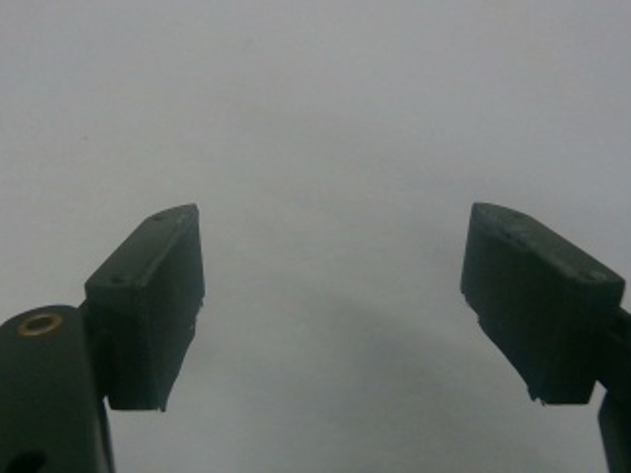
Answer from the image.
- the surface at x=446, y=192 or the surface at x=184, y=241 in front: the surface at x=184, y=241
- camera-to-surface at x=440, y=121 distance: 0.178 m
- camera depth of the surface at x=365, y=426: 0.125 m
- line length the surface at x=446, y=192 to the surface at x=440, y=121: 0.035 m
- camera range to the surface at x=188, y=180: 0.161 m
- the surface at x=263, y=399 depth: 0.127 m
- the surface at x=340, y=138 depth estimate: 0.172 m
